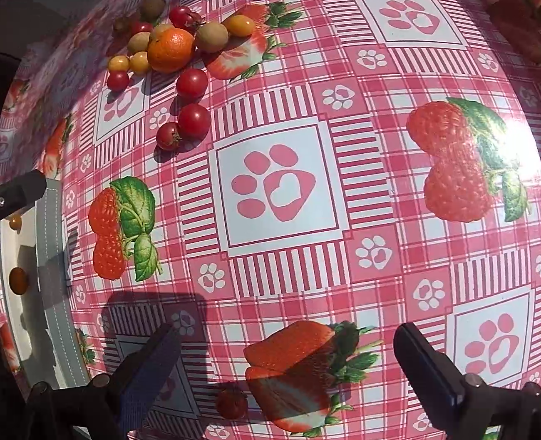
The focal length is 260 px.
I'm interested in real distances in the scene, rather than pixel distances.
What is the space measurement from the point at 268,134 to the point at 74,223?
225 mm

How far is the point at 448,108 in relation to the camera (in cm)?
13.8

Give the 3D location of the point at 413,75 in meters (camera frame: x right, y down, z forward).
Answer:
(0.101, -0.110, 0.145)

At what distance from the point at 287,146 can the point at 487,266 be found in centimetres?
15.9

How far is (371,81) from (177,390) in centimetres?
29.2

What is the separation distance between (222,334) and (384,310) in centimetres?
11.4

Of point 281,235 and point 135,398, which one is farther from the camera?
point 281,235

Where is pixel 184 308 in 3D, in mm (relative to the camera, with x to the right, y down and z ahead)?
(-67, 65, 179)

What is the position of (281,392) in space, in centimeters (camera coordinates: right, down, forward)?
(0.6, 12.5, 15.6)

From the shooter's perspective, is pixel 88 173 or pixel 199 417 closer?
pixel 199 417

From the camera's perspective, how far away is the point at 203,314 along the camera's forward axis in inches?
6.87

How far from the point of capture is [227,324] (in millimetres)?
169

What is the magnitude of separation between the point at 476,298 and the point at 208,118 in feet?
0.754

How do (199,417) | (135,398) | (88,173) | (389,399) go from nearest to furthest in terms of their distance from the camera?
(135,398), (389,399), (199,417), (88,173)

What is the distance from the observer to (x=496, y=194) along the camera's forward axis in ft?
0.409

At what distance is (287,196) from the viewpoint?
0.162m

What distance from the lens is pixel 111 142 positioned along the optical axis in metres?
0.211

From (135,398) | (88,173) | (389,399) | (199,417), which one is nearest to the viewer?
(135,398)

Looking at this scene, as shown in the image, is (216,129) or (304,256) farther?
(216,129)

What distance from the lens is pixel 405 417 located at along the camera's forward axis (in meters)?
0.128

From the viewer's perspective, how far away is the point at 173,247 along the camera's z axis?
0.183 metres

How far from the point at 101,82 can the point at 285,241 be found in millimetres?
295

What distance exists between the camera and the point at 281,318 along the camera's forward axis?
6.30 inches
